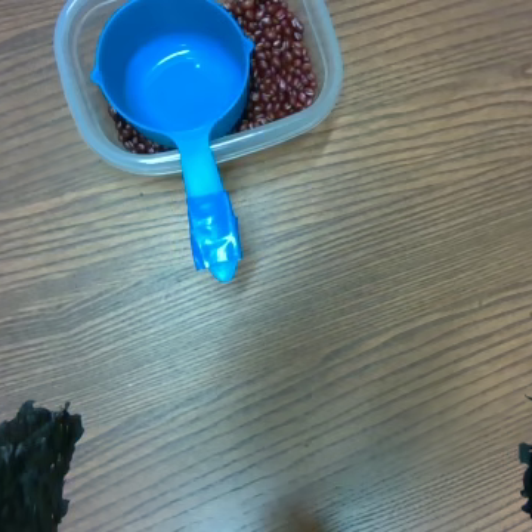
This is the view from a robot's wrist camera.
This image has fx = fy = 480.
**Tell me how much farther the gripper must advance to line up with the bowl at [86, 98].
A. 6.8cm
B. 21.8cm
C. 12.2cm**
B

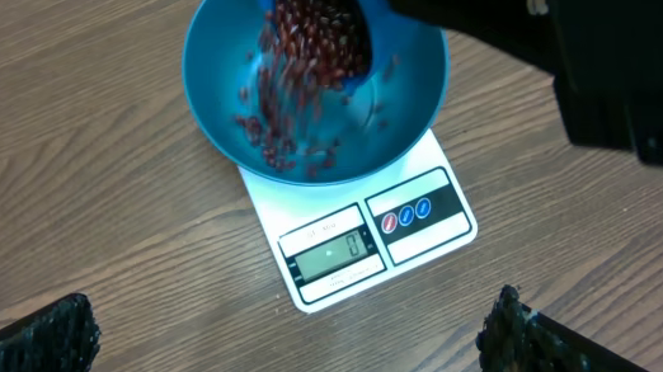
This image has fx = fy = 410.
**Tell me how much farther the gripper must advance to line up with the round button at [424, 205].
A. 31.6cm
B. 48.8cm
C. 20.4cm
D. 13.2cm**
C

